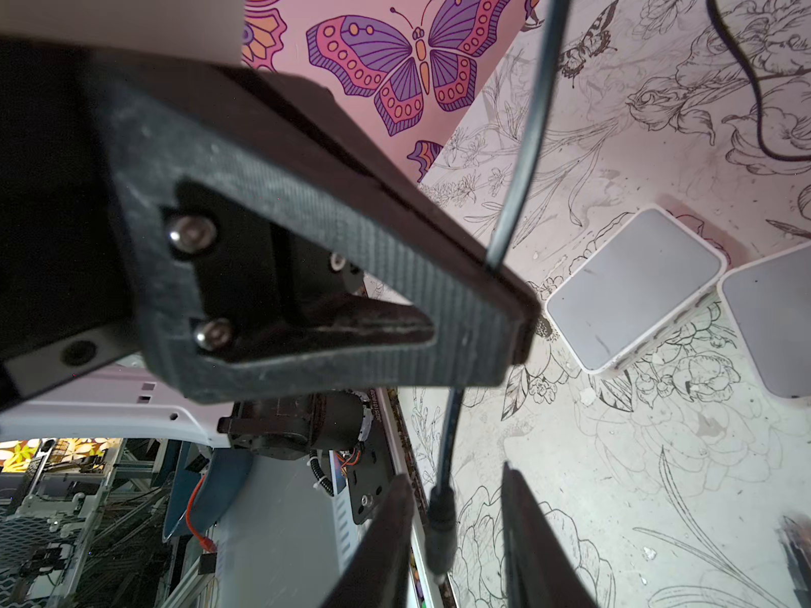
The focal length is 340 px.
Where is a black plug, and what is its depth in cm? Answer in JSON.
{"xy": [441, 511], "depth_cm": 8.6}
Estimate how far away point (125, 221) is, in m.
0.06
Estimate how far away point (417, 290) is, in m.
0.06
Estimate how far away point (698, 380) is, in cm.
20.4
